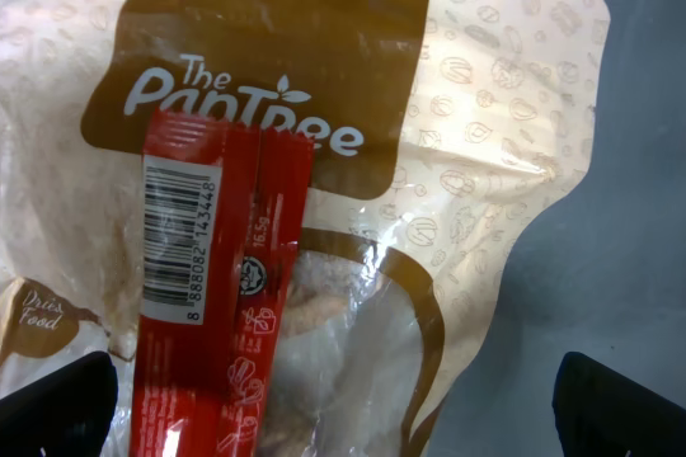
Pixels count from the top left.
In this image, the red packet at x=202, y=151 sits on the gripper's left.
The red packet at x=202, y=151 lies at roughly 8.0 cm from the camera.
In the gripper's frame, the red packet at x=202, y=151 sits relative to its pointing line, up or down, at 5.1 cm up.
